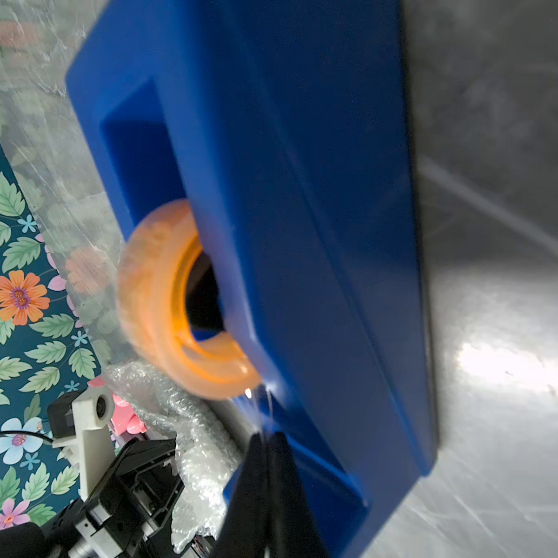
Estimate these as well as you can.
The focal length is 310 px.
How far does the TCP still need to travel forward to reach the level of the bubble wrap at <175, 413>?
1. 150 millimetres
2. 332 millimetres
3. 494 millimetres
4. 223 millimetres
1
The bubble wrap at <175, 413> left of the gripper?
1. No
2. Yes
2
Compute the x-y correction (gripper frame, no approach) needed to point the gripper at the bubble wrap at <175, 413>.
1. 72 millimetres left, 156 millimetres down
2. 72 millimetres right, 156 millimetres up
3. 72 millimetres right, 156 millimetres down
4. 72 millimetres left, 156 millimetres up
1
